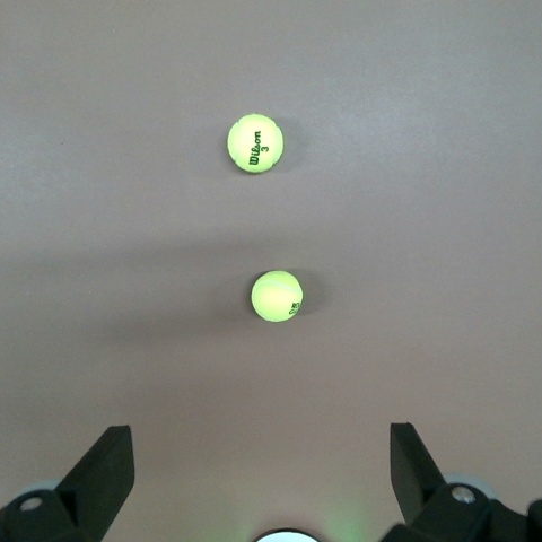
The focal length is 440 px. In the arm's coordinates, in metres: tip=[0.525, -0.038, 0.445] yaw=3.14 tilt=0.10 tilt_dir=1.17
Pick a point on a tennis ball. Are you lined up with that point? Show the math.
Tennis ball: at (254, 136)
Spot straight below the gripper: (291, 249)
Error right in the picture ~ -0.040 m
Error up in the picture ~ 0.145 m
Picture right, in the arm's axes = (cos(yaw), sin(yaw)) = (cos(3.14), sin(3.14)) = (-1.000, 0.002)
Picture up, in the arm's axes = (-sin(yaw), cos(yaw)) = (-0.002, -1.000)
Move = error right * picture right + error up * picture up = -0.040 * (-1.000, 0.002) + 0.145 * (-0.002, -1.000) = (0.040, -0.145) m
New position = tip + move = (0.525, -0.038) + (0.040, -0.145) = (0.565, -0.183) m
Distance to move = sqrt(0.040**2 + (-0.145)**2) = 0.150 m
Lined up (within 0.02 m)? 0.150 >= 0.02, so no
